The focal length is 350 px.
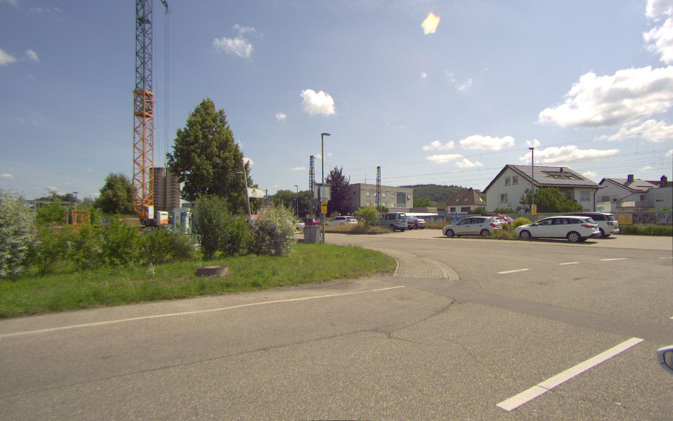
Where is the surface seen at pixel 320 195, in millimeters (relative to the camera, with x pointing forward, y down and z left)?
(20282, -1013, 1073)

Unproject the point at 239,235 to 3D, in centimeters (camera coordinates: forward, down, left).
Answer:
(1403, 89, 404)

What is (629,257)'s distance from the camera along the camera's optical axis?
13.1 metres

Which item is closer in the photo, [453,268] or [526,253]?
[453,268]

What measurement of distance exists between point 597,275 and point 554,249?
7900 millimetres

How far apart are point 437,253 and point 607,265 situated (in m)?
6.05

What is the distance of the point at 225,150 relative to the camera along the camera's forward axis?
2852cm

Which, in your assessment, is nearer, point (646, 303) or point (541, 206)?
point (646, 303)

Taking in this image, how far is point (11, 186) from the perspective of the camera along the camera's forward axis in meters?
9.64

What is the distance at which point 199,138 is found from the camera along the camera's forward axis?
91.5 feet

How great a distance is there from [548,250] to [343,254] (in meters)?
9.75

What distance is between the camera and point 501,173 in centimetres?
6031

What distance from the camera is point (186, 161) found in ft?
91.0

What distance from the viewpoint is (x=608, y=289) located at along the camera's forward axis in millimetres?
7459

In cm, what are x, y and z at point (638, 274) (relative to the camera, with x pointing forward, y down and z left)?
(932, 160, -810)

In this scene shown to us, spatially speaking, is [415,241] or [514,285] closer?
[514,285]

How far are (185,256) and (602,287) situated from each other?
12.4 meters

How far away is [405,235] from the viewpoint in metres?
26.2

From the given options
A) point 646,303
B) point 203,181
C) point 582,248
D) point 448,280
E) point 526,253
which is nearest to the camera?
point 646,303

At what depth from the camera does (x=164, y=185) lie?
39.0 meters

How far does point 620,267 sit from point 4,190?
58.3ft

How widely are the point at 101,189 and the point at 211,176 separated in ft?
98.6

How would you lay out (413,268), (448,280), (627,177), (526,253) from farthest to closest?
(627,177) → (526,253) → (413,268) → (448,280)
